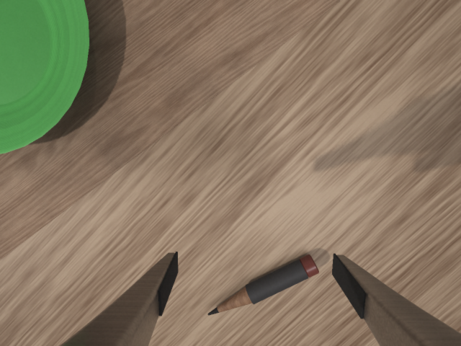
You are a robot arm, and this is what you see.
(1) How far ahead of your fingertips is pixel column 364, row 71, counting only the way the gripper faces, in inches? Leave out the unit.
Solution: 4.5
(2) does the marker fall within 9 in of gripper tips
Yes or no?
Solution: yes
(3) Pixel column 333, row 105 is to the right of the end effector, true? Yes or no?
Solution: yes
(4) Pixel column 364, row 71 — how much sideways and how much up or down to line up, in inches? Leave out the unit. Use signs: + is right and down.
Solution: (+3.8, -4.3)
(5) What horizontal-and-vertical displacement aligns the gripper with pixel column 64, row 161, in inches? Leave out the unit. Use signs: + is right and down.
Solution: (-6.2, -1.4)
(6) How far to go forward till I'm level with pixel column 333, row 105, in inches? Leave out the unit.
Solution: 4.5
